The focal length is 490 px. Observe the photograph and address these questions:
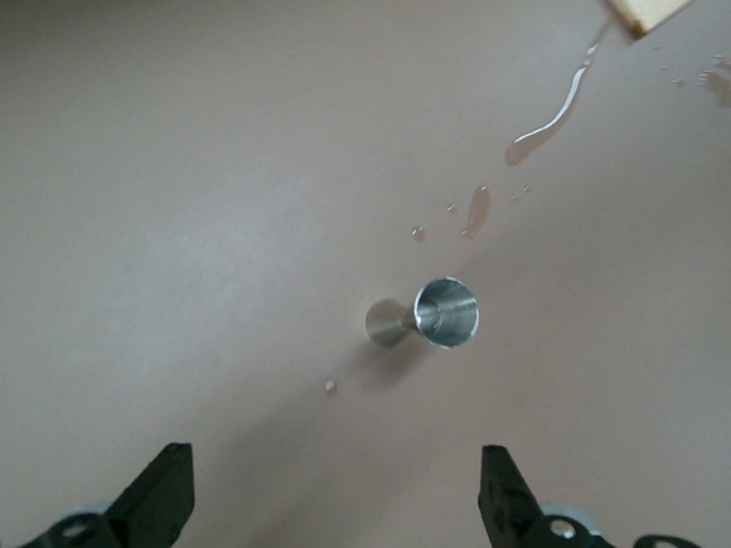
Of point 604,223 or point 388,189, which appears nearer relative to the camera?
point 388,189

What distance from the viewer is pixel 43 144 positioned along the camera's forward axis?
1.205 ft

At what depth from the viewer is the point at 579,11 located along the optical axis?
56.0cm

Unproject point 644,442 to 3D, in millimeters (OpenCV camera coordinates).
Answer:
(287, 173, 496)

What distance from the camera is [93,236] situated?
36.8 centimetres

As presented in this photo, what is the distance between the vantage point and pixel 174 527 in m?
0.138

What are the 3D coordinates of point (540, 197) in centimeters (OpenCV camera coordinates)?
(18.1, -8.0, 50.2)

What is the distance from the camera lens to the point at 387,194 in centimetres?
44.9

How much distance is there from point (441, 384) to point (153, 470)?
13.14 inches

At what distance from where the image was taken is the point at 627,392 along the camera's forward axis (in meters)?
0.499

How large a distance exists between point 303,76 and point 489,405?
346mm

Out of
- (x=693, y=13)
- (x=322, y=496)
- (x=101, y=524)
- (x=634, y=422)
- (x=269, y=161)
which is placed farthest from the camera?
(x=693, y=13)

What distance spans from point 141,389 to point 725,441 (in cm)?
59.3

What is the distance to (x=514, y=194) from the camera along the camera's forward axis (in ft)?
1.617

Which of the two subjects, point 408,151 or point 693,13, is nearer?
point 408,151

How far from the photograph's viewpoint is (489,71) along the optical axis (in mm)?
507

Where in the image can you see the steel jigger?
(427, 313)

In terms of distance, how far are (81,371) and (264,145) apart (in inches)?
8.90
